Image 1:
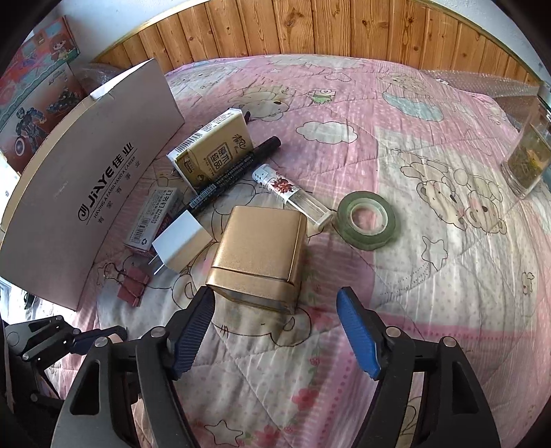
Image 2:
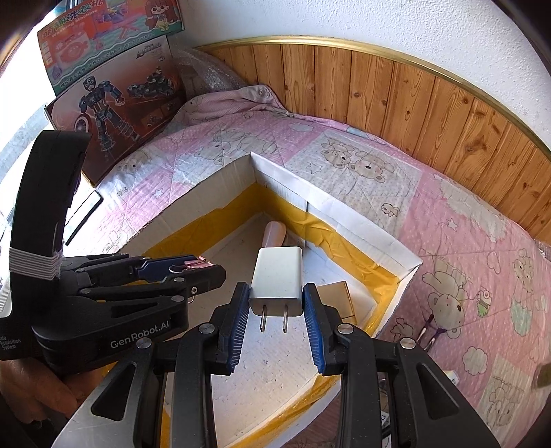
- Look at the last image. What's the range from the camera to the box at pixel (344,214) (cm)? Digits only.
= 19.4
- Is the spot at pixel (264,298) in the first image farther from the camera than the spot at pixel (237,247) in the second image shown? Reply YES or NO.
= NO
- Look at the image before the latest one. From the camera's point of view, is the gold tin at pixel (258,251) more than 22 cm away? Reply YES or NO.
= NO
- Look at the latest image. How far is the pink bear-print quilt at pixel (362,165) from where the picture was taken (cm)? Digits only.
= 40.3
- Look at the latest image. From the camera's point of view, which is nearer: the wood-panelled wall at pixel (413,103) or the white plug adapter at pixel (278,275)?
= white plug adapter
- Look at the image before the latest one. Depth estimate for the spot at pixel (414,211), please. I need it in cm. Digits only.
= 16.0
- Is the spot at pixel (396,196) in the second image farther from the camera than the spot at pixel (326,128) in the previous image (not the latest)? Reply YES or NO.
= YES
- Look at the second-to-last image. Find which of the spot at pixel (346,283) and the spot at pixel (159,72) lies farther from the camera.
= spot at pixel (159,72)
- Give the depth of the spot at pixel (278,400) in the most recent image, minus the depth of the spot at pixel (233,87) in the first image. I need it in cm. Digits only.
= -12.4
